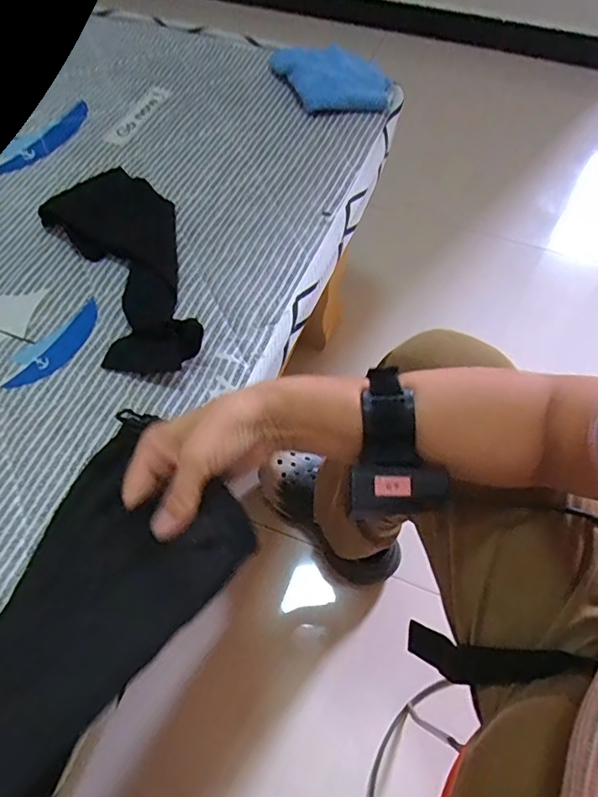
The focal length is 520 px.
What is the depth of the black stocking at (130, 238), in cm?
53.1
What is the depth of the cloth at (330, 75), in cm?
68.5
